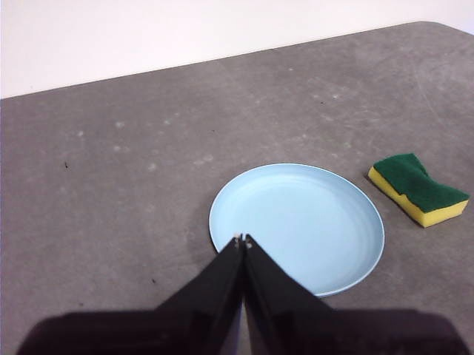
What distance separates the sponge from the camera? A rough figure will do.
0.43 m
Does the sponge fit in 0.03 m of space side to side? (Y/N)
N
